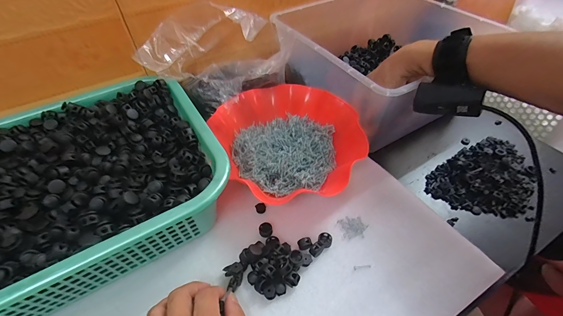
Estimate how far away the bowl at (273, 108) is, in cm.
43.0
